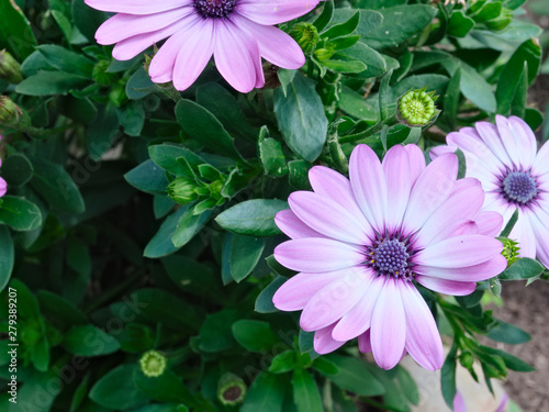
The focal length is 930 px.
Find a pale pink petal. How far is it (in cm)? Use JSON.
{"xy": [137, 24], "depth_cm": 25.3}
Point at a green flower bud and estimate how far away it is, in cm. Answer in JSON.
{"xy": [416, 108], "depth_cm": 25.3}
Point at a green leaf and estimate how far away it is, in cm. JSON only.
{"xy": [301, 118], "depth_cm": 27.3}
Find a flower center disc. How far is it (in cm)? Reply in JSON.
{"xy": [390, 257], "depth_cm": 24.9}
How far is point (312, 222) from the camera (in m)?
0.241
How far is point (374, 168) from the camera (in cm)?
24.4
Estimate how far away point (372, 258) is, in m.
0.250
